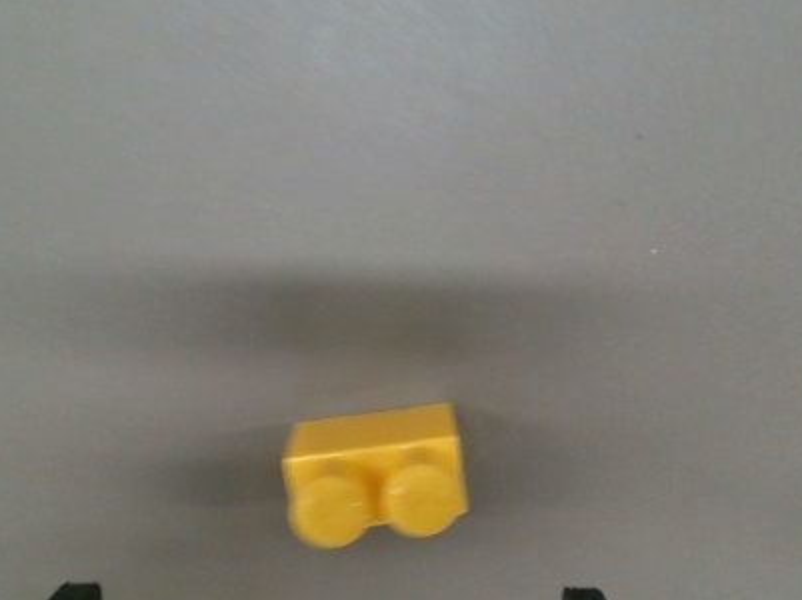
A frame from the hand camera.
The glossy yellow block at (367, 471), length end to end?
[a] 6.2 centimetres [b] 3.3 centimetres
a
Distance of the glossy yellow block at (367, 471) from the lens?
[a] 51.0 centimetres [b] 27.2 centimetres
b
